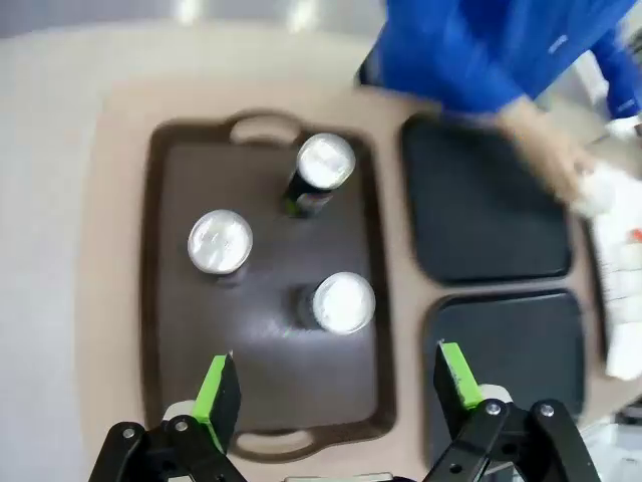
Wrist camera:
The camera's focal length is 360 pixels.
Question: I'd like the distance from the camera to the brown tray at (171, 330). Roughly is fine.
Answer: 378 millimeters

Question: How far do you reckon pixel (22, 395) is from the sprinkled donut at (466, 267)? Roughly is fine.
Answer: I can't see the sprinkled donut here.

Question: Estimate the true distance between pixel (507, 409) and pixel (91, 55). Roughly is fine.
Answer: 1715 millimeters

